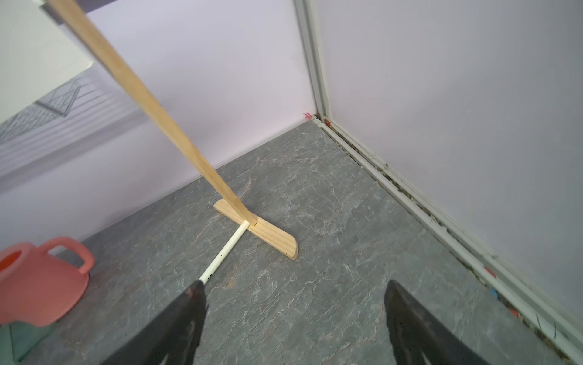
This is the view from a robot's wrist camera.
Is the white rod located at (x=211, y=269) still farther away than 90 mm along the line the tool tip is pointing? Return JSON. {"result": true}
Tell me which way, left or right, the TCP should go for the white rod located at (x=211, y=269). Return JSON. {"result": "left"}
